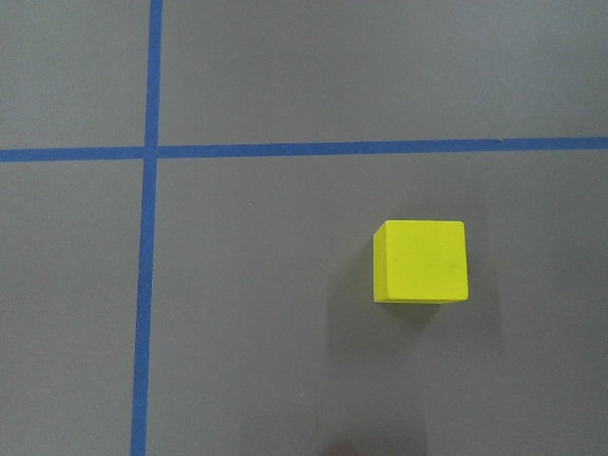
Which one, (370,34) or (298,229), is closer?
(298,229)

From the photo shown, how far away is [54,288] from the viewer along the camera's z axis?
1.008ft

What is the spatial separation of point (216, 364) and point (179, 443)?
0.054 metres

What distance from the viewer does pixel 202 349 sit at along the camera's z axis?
0.979 feet

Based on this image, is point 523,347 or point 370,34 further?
point 370,34

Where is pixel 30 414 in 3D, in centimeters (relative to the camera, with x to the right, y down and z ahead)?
(-18.1, 12.3, 29.1)

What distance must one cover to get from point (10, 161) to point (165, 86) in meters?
0.127

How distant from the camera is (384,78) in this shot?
1.100ft

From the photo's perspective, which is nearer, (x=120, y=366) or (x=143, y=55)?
(x=120, y=366)

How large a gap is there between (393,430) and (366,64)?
0.263 metres

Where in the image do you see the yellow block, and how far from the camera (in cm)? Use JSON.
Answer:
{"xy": [423, 261], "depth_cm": 25.7}

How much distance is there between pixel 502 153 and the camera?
1.061 ft

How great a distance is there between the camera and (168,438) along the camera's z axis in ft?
0.944

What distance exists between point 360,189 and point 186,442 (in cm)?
20.7

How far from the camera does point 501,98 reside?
33.1cm

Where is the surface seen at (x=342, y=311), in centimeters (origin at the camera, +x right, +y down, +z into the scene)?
(2.6, 5.6, 30.2)

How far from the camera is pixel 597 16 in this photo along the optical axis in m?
0.344

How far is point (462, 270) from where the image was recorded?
0.256m
